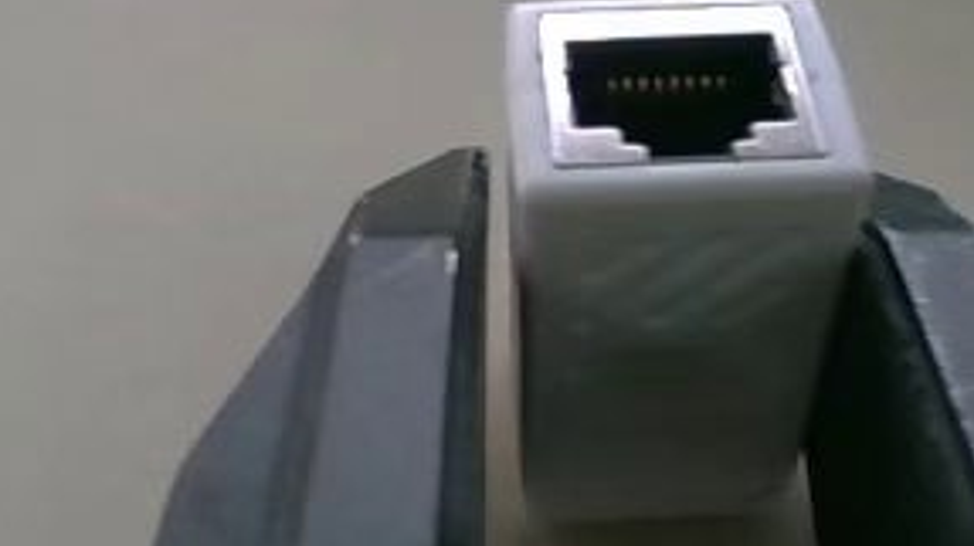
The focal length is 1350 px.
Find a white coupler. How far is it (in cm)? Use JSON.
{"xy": [680, 242], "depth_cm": 7.6}
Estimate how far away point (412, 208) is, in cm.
8.4
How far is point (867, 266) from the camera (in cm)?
7.7
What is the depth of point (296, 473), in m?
0.063
